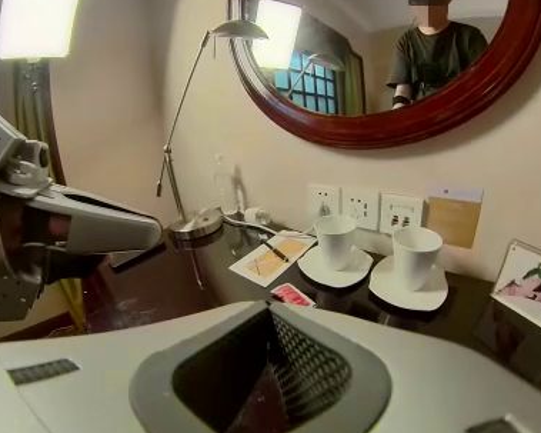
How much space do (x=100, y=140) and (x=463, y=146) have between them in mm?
1421

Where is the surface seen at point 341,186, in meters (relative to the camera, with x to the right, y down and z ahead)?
(0.171, -0.070, 0.499)

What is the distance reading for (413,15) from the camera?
0.816ft

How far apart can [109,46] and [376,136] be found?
1378 mm

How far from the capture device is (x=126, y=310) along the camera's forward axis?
0.38 metres

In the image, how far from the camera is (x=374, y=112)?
0.37 meters

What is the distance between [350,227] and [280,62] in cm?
44.4

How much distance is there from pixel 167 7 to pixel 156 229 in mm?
1299

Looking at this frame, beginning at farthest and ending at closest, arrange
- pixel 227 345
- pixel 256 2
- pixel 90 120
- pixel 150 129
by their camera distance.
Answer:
pixel 150 129 → pixel 90 120 → pixel 256 2 → pixel 227 345

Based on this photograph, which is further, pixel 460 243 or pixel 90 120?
pixel 90 120

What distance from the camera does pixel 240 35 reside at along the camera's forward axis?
30.6 cm

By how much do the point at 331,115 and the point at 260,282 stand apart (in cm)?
39.0

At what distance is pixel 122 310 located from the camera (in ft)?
1.24

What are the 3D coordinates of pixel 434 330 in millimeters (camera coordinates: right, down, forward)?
(247, 179, 267)

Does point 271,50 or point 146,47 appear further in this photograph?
point 146,47

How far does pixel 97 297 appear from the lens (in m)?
0.41

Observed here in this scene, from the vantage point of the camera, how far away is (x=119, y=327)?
0.34 m

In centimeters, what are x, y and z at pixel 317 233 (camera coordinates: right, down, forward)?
(9.0, 3.4, 41.1)

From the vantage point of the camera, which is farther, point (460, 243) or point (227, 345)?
point (460, 243)

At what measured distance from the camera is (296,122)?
0.50 meters

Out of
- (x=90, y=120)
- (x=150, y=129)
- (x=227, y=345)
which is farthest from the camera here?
(x=150, y=129)

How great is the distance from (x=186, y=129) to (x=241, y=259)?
736 mm

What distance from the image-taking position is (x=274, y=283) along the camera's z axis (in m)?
0.43
